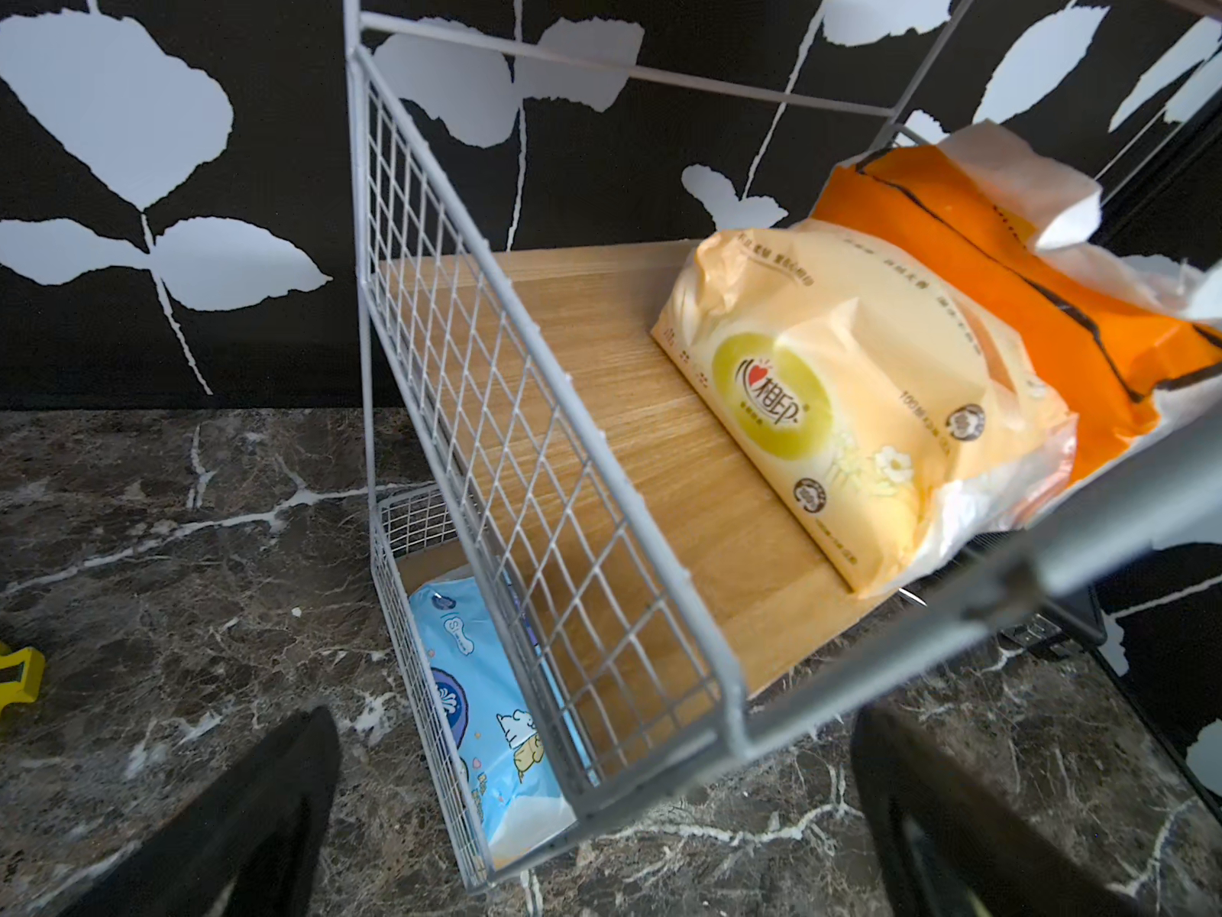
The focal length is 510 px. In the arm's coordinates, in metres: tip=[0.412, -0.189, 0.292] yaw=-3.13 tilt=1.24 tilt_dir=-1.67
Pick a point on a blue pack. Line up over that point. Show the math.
Blue pack: pixel (523, 810)
Where the gripper would land: (565, 775)
Offset right in the image ~ 0.025 m (as if seen from straight overhead; perspective puts the point's pixel left of the landing spot)
Offset up in the image ~ 0.026 m (as if seen from straight overhead; perspective puts the point's pixel below the landing spot)
Image right, in the arm's axes = (cos(yaw), sin(yaw)) = (cos(-3.13), sin(-3.13)) = (-1.000, -0.012)
Image up, in the arm's axes = (-sin(yaw), cos(yaw)) = (0.012, -1.000)
Move = offset right * image right + offset up * image up = 0.025 * (-1.000, -0.012) + 0.026 * (0.012, -1.000) = (-0.025, -0.026) m
Target = tip + move = (0.412, -0.189) + (-0.025, -0.026) = (0.387, -0.215) m
Distance to move = sqrt((-0.025)**2 + (-0.026)**2) = 0.036 m
Lined up already (within 0.02 m)? 0.036 >= 0.02, so no
